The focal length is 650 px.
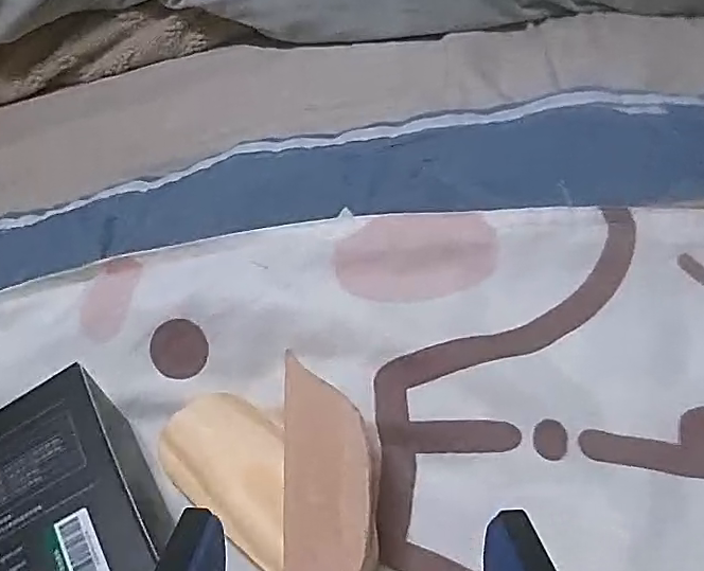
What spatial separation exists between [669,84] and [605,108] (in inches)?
3.13

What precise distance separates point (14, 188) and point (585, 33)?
1.382 feet

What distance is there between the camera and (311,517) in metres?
0.18

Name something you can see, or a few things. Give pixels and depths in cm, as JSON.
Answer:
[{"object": "black box", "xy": [21, 530], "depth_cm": 17.6}]

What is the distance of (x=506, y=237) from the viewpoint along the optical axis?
0.816 feet

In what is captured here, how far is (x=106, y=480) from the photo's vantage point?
0.607ft

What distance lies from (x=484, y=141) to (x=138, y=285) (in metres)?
0.18

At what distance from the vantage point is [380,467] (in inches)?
8.49

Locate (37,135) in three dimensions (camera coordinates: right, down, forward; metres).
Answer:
(-0.247, -0.124, 0.468)

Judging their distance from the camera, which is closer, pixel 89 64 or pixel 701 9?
pixel 701 9

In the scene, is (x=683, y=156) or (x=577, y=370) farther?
(x=683, y=156)

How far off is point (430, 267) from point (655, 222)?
9.2 centimetres

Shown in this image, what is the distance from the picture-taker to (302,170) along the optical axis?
0.34 metres

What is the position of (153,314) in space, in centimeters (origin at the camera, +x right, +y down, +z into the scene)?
(-8.0, 1.1, 25.5)

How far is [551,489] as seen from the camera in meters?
0.20

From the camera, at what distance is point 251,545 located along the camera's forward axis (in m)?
0.19

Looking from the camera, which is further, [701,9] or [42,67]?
[42,67]

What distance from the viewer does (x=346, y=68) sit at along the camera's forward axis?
43.5 cm
